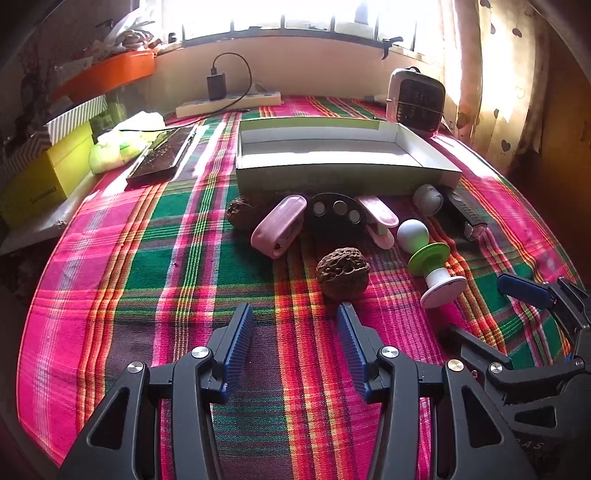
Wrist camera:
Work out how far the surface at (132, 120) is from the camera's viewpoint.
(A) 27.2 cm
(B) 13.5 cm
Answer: A
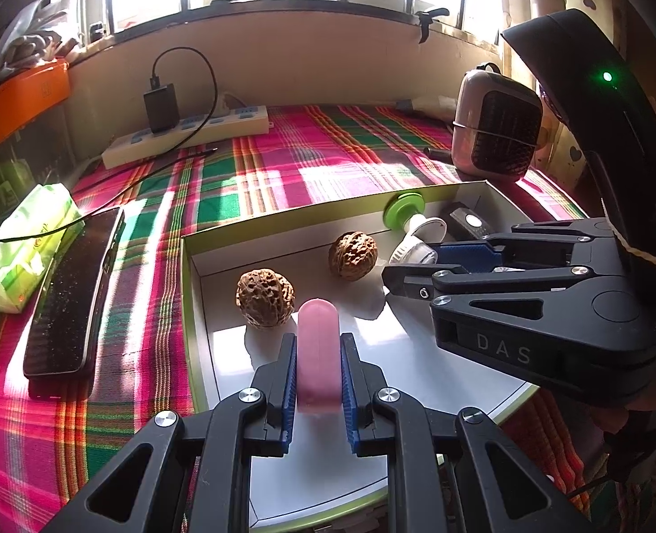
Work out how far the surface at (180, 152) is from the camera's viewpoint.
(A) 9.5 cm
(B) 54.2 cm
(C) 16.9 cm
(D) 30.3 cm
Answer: D
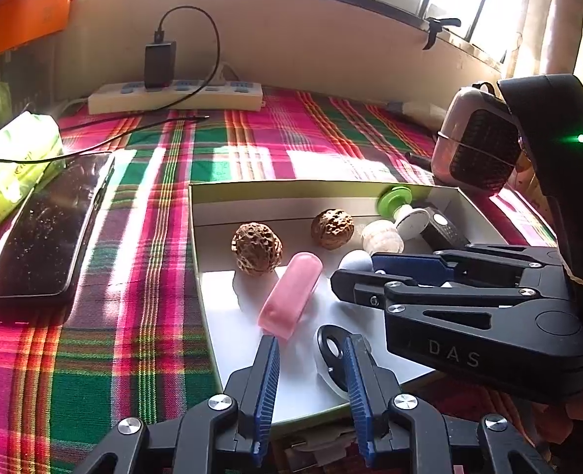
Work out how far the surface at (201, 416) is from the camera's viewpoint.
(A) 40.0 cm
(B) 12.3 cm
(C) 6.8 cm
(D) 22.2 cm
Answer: C
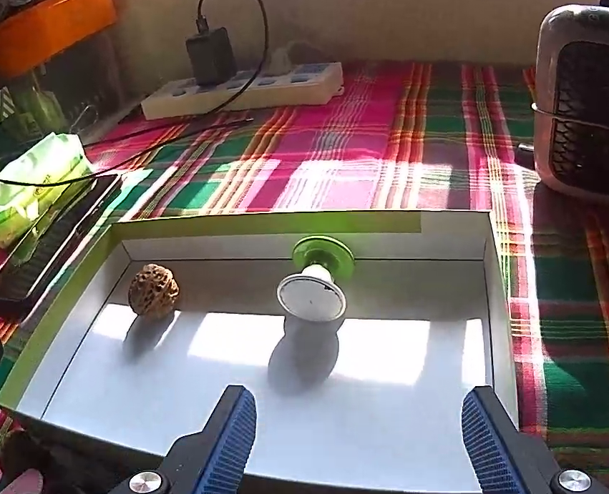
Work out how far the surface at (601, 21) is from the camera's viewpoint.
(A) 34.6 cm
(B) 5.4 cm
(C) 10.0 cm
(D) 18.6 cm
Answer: D
